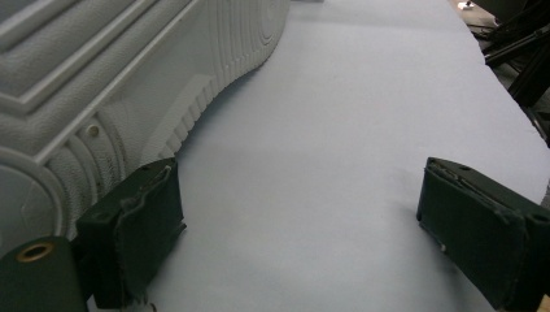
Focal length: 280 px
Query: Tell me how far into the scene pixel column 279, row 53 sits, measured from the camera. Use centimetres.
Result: 17.8 cm
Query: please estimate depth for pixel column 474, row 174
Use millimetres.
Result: 75 mm
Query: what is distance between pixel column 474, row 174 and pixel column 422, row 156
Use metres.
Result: 0.046 m
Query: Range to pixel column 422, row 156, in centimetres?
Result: 12.0 cm
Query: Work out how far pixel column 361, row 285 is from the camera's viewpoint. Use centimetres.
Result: 8.6 cm
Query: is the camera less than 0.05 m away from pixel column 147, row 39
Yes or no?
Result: No
